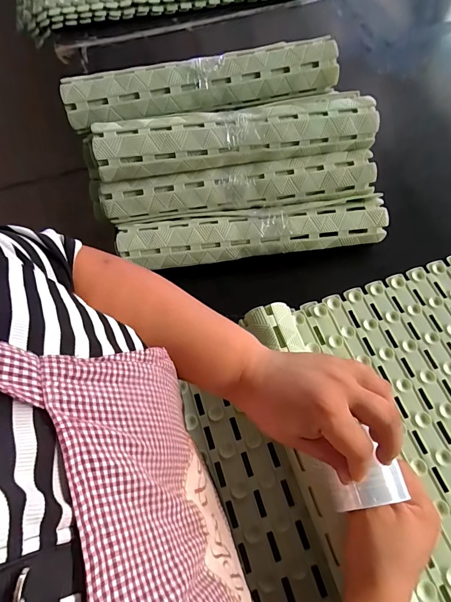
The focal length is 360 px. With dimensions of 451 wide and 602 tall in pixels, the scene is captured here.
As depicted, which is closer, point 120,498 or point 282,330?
point 120,498

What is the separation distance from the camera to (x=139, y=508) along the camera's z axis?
0.199m

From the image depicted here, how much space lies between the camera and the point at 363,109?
1.677 ft

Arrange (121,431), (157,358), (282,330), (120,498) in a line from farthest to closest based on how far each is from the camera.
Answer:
(282,330) > (157,358) > (121,431) > (120,498)

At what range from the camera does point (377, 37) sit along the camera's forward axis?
0.851 meters

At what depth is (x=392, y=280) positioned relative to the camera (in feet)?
1.796

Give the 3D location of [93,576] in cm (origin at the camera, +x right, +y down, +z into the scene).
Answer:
(-5.8, 12.0, 15.8)

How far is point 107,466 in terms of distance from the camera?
0.631ft

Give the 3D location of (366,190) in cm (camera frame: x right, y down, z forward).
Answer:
(20.9, -16.3, 53.5)

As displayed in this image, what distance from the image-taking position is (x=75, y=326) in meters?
0.244

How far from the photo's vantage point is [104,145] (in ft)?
1.551

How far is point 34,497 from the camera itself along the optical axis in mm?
157

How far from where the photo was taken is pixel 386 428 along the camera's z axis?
271 millimetres

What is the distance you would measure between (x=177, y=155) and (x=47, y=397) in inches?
15.33

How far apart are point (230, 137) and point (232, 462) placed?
0.425 metres

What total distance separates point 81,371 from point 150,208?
0.361 meters

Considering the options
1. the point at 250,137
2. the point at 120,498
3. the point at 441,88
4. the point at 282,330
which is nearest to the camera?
the point at 120,498

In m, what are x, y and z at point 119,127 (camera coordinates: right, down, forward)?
(-0.141, -0.229, 0.479)

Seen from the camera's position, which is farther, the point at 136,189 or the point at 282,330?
the point at 136,189

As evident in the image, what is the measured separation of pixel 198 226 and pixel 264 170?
126 mm

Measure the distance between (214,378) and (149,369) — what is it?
0.240 feet

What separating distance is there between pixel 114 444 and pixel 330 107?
51.3cm
